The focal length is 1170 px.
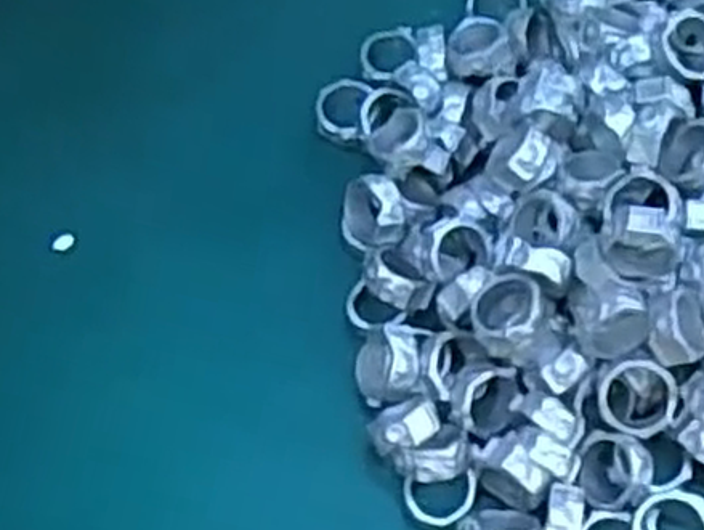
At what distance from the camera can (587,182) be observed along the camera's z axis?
1.117 feet

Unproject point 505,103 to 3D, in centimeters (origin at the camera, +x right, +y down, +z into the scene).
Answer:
(4.9, -5.1, 36.8)

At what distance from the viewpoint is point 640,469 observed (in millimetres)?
317

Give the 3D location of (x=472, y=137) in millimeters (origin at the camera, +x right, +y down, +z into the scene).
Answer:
(39, -41, 373)

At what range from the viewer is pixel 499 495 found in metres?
0.331

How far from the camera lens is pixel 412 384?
33.6 centimetres

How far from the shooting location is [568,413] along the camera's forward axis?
0.326 m

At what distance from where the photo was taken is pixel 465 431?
331 millimetres

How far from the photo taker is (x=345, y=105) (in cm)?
39.4

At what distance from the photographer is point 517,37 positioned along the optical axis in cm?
38.5

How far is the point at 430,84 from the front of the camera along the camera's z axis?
38.1 centimetres

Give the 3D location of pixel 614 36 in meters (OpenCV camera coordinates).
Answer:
(0.083, -0.072, 0.364)
